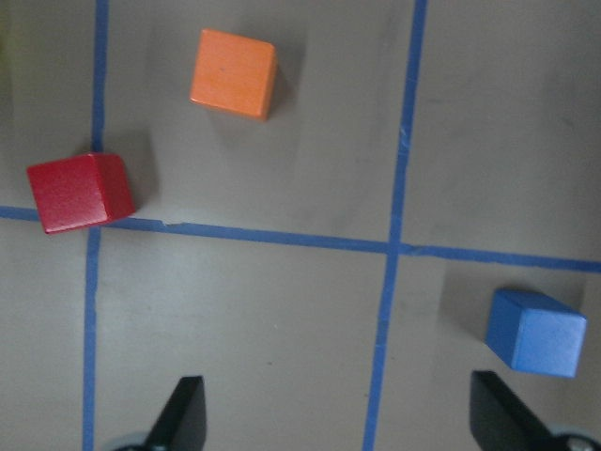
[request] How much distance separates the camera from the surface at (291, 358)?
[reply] Roughly 0.375m
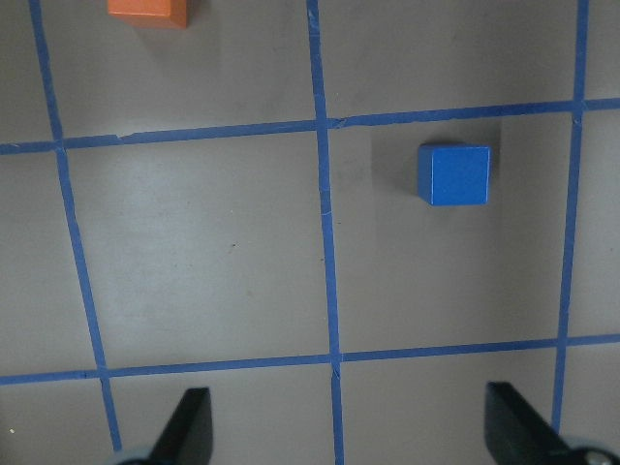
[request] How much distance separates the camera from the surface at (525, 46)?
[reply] Roughly 0.401m
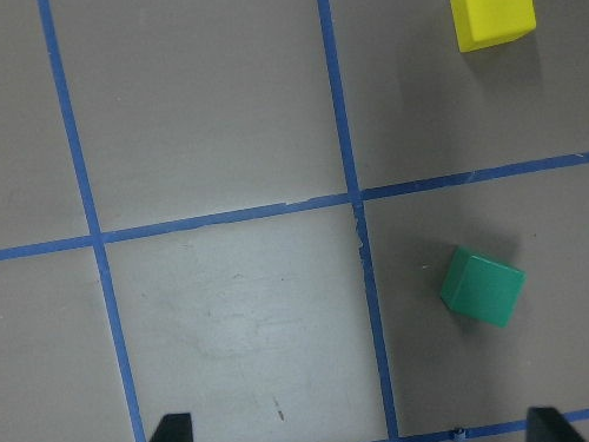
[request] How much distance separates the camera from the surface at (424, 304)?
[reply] Roughly 0.496m
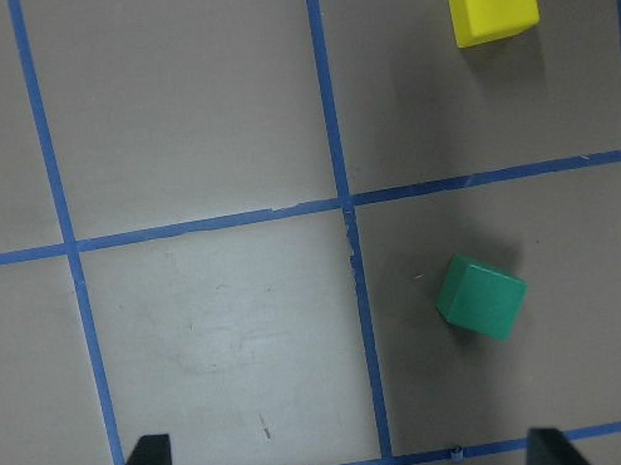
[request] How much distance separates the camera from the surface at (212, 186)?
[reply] Roughly 0.489m
